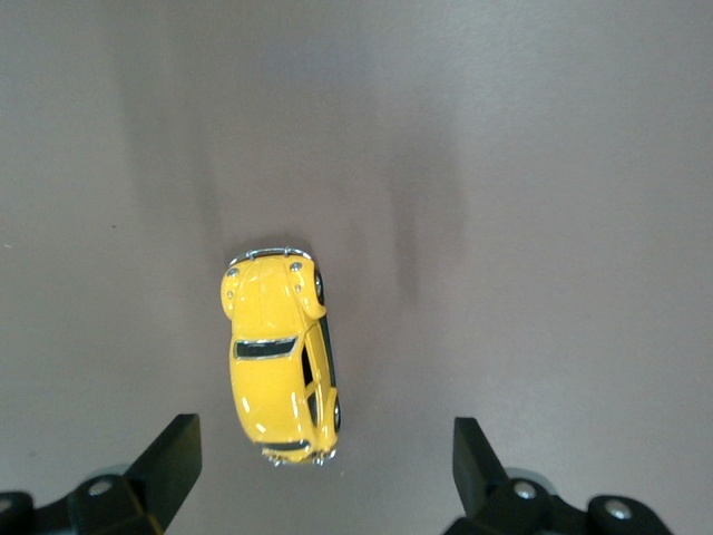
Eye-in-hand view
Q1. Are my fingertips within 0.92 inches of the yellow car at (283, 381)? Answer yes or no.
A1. No

